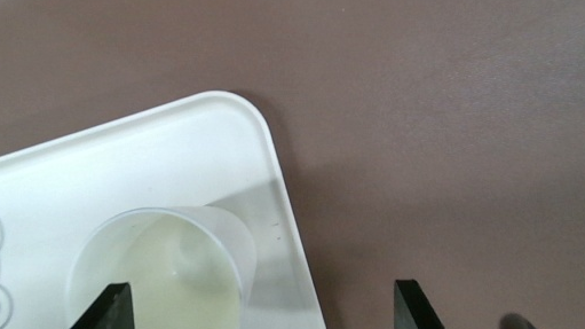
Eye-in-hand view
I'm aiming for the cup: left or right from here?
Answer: Left
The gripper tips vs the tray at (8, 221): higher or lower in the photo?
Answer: Lower
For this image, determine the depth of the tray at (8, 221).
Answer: 27.8 centimetres
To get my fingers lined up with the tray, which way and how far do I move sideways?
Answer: Left: 16.8 centimetres
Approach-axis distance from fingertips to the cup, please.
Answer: 9.8 centimetres
